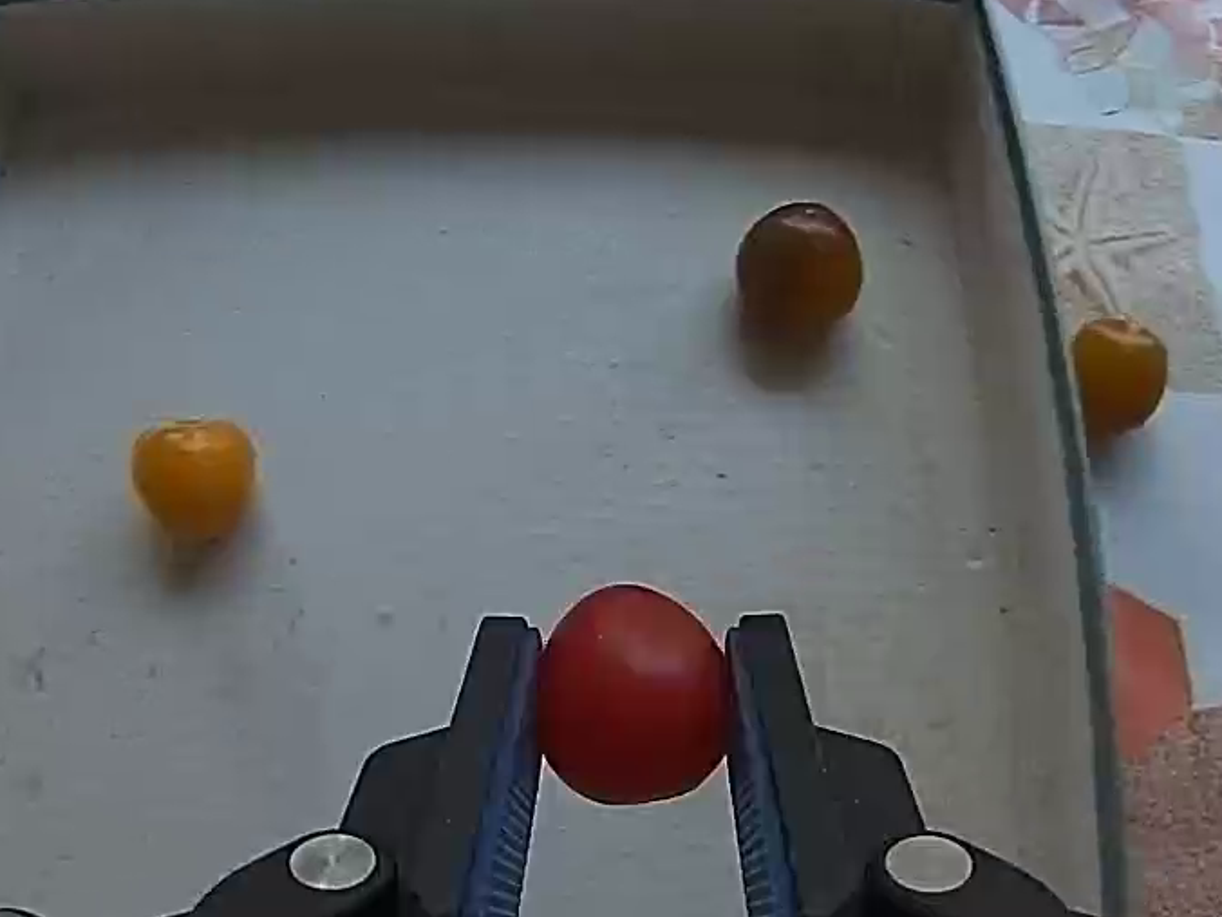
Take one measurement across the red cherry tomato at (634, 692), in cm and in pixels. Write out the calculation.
Actual size ≈ 2.3 cm
Edge pixels: (634, 585), (634, 805)
Size in the image = 805 − 585 = 220 px
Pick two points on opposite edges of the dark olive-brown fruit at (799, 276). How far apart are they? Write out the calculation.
Actual size ≈ 2.2 cm
Edge pixels: (736, 276), (863, 276)
Size in the image = 863 − 736 = 127 px
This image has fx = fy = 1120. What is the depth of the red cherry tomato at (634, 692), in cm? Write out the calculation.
Depth = focal length × actual size ÷ size in the image = 1120 × 2.3 ÷ 220 = 11.7 cm
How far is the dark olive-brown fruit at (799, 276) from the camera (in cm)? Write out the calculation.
Depth = focal length × actual size ÷ size in the image = 1120 × 2.2 ÷ 127 = 19.4 cm
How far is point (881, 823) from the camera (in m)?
0.08
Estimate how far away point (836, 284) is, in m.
0.19
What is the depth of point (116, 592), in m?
0.18
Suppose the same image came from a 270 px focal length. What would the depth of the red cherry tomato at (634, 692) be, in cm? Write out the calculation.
Depth = focal length × actual size ÷ size in the image = 270 × 2.3 ÷ 220 = 2.8 cm
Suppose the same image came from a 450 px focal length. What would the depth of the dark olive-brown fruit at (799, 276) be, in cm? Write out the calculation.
Depth = focal length × actual size ÷ size in the image = 450 × 2.2 ÷ 127 = 7.8 cm
